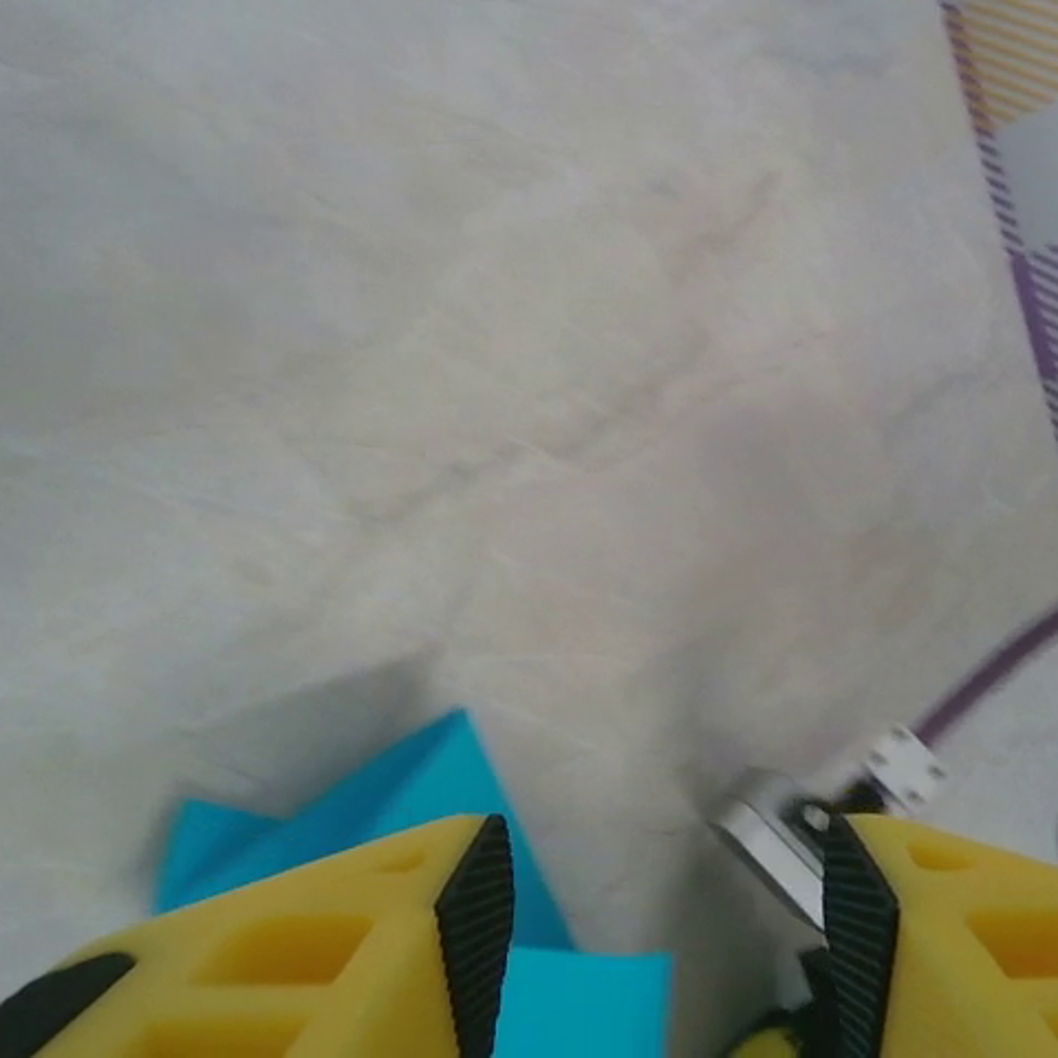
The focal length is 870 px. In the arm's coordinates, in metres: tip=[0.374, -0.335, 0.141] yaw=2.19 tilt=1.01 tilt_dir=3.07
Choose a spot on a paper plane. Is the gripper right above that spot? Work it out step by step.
Paper plane: pixel (375, 812)
Going straight down, the gripper lands at: (233, 815)
Error right in the picture ≈ 0.018 m
Error up in the picture ≈ 0.001 m
Picture right, in the arm's axes = (cos(yaw), sin(yaw)) = (cos(2.19), sin(2.19)) = (-0.580, 0.814)
Picture up, in the arm's axes = (-sin(yaw), cos(yaw)) = (-0.814, -0.580)
Move = error right * picture right + error up * picture up = 0.018 * (-0.580, 0.814) + 0.001 * (-0.814, -0.580) = (-0.011, 0.014) m
New position = tip + move = (0.374, -0.335) + (-0.011, 0.014) = (0.363, -0.321) m
Length of the move = sqrt((-0.011)^2 + 0.014^2) = 0.018 m
Lined up (within 0.02 m)? 0.018 < 0.02, so yes
